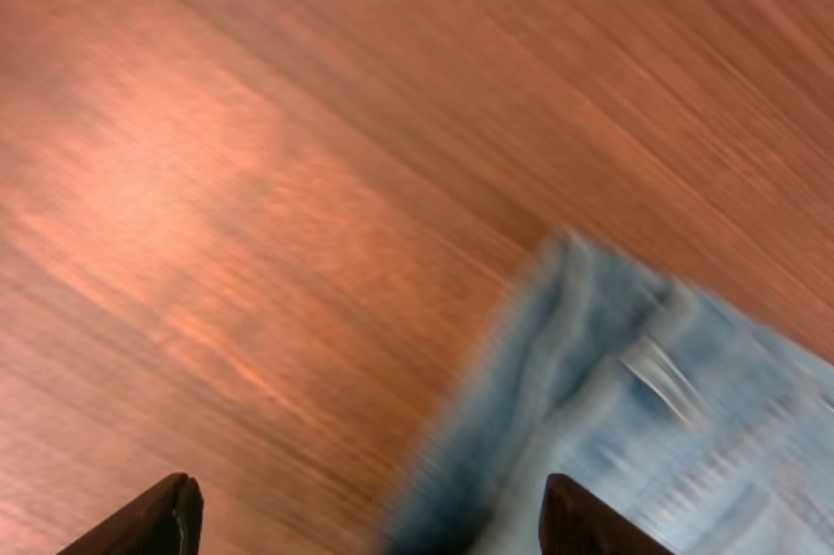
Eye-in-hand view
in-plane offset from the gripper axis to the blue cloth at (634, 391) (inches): 4.8 to the right and 3.0 down
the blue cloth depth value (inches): 10.1
